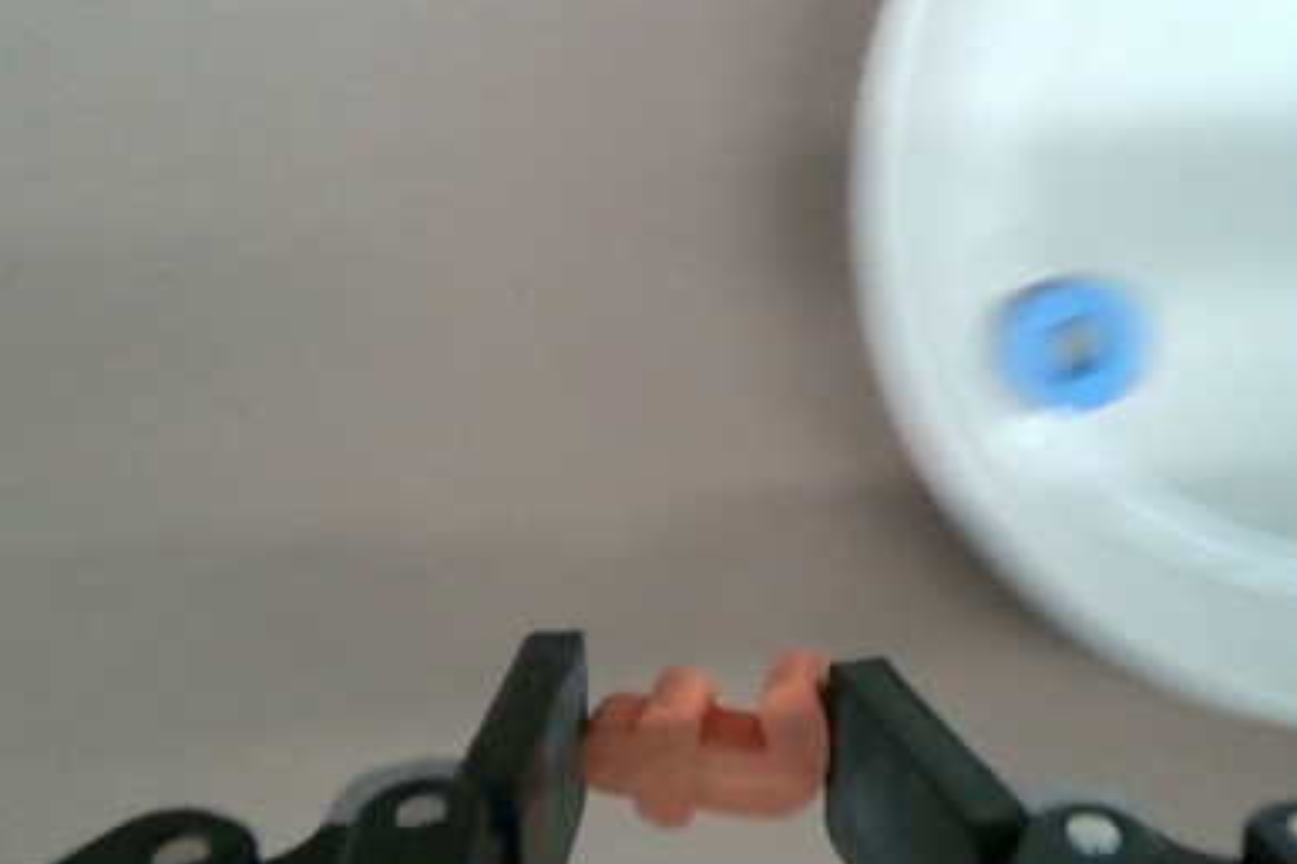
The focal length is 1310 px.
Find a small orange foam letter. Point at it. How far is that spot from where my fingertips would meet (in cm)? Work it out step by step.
Where the fingertips would meet: at (726, 714), depth ≈ 16.4 cm
Small orange foam letter: at (710, 741), depth ≈ 14.8 cm
Forward = object depth − fingertip depth = 14.8 − 16.4 = -1.6 cm
Right of the fingertips ≈ -0.1 cm
Down from the fingertips ≈ -0.3 cm
Distance = √(forward² + right² + down²) = √((-1.6)² + (-0.1)² + (-0.3)²) = 1.6 cm
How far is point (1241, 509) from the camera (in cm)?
24.8
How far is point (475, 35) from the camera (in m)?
0.241
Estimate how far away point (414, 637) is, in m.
0.265
